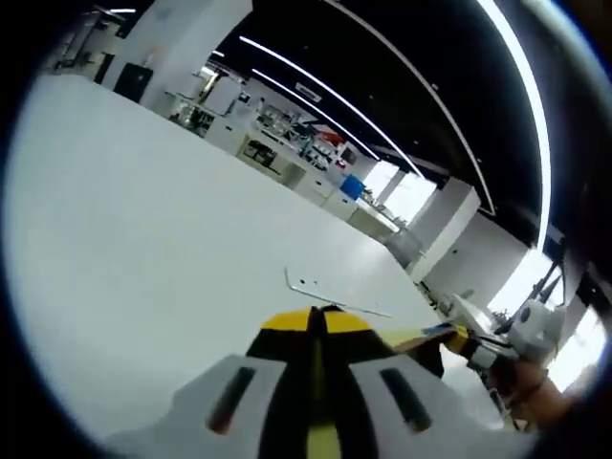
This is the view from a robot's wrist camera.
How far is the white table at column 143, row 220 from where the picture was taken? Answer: The distance between the lens and the white table at column 143, row 220 is 8.4 in.
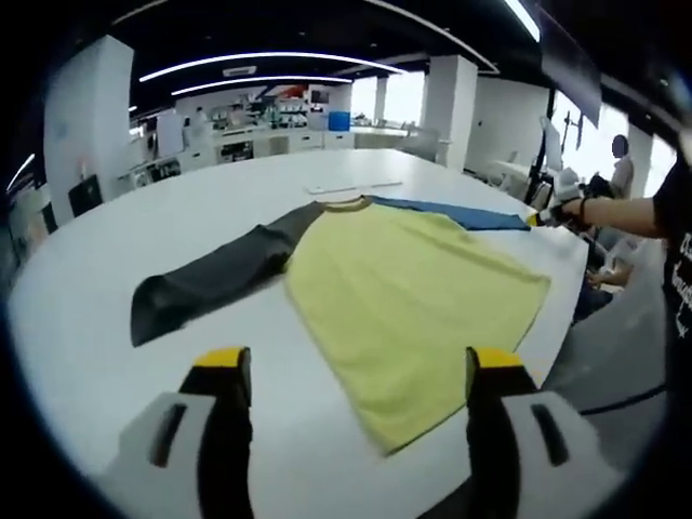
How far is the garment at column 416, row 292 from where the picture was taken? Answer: The distance between the lens and the garment at column 416, row 292 is 11.0 in.
